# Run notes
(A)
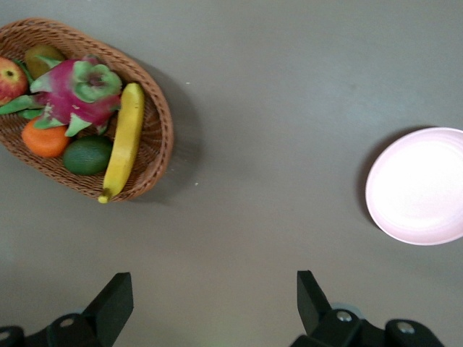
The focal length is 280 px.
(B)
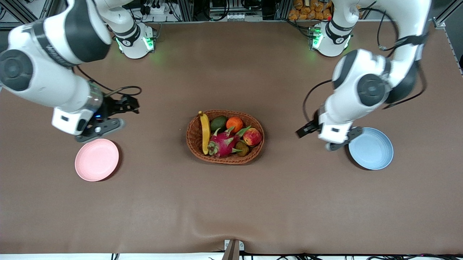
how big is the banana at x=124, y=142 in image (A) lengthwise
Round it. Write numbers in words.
nineteen centimetres

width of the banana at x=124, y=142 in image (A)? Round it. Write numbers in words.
four centimetres

